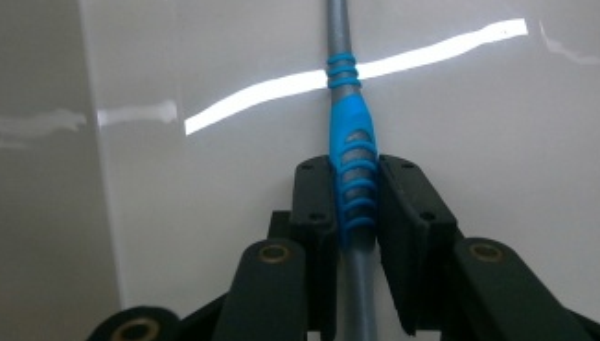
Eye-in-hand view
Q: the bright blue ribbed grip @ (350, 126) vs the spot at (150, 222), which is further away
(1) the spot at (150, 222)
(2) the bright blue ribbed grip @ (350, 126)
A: 1
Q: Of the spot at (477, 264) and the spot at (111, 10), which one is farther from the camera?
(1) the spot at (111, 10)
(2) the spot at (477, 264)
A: 1
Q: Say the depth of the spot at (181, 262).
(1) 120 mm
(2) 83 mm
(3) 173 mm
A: 1
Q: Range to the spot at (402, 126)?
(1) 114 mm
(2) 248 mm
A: 1
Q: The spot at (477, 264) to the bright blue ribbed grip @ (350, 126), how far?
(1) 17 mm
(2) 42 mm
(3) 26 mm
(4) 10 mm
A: 2
